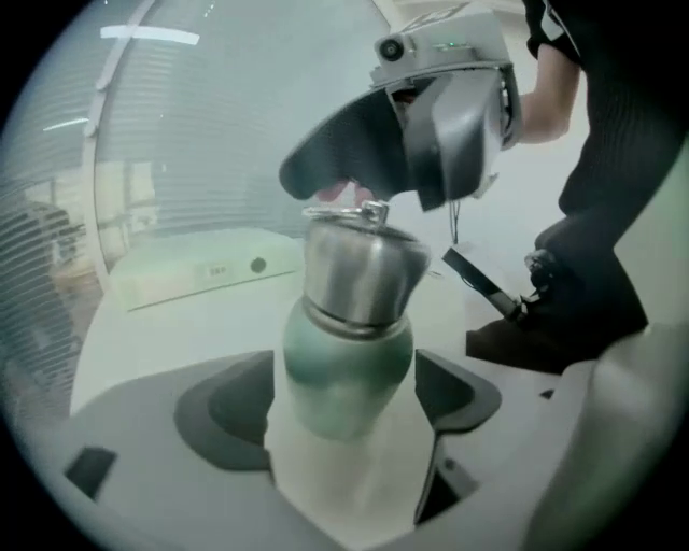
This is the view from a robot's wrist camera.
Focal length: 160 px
Identify the one closer to the camera: pixel (240, 340) or the travel cup at (348, 366). -> the travel cup at (348, 366)
Identify the one closer to the camera: pixel (434, 302) or pixel (440, 283). -> pixel (434, 302)
Identify the one closer to the camera: pixel (418, 320) or pixel (388, 166). -> pixel (388, 166)
Identify the one closer to the camera: pixel (339, 145) or pixel (194, 258). -> pixel (339, 145)
What's the spatial distance between pixel (388, 166) and the travel cup at (348, 366)? -> around 0.128m
In three-dimensional space, how far apart are pixel (440, 283) and pixel (240, 340)? -> around 0.457m
Find the distance between pixel (194, 258) and pixel (418, 320). -> around 0.359m
